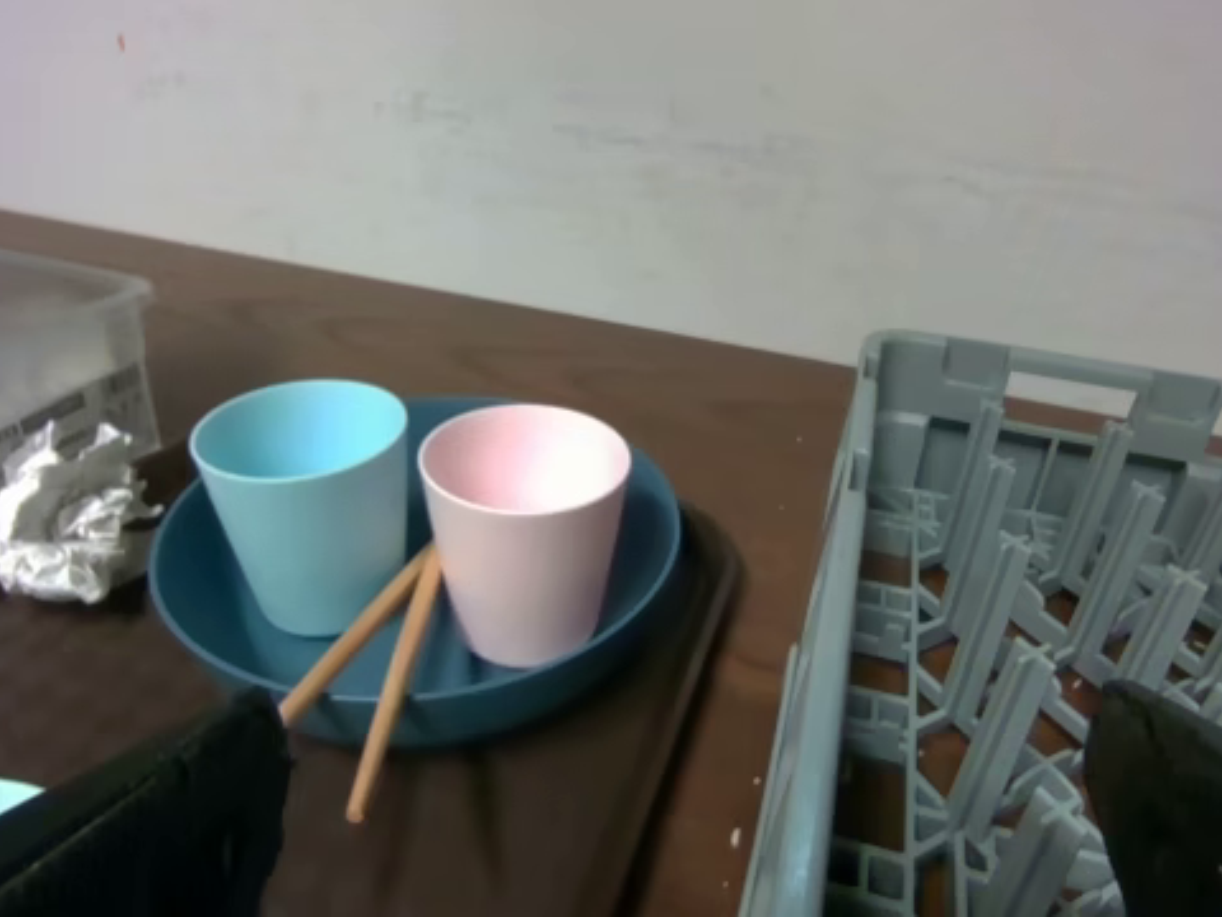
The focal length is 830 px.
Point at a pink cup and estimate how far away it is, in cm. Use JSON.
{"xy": [525, 462], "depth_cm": 32.7}
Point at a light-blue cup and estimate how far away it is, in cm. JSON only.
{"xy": [299, 449], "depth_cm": 33.2}
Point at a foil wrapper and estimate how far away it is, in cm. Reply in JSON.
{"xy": [67, 548], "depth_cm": 31.0}
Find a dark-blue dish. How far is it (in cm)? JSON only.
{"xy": [474, 699], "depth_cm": 26.6}
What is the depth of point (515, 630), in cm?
29.7
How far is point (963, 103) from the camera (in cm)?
50.2
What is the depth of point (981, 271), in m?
0.545
